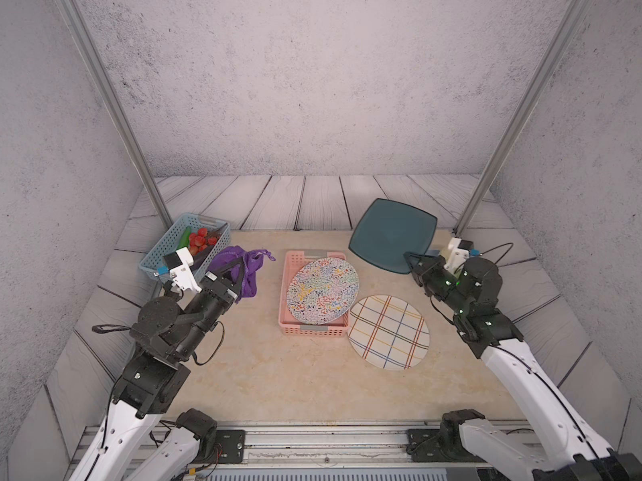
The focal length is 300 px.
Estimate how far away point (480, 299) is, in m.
0.551
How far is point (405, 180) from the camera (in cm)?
109.8
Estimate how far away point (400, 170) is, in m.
1.065
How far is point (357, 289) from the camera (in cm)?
93.1
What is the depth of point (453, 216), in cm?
123.2
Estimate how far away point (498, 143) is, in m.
0.983
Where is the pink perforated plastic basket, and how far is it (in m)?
(289, 322), 0.969 m
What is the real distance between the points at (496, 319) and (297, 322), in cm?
55.2
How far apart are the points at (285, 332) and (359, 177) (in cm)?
59.7
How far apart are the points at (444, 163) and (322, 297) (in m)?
0.625
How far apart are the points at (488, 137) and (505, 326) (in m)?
0.708
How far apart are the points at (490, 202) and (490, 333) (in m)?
0.725
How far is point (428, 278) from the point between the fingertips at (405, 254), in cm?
10.4
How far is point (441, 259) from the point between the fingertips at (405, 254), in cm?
11.2
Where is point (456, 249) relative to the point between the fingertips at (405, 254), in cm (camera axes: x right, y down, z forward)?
9.0, -1.2, -6.8
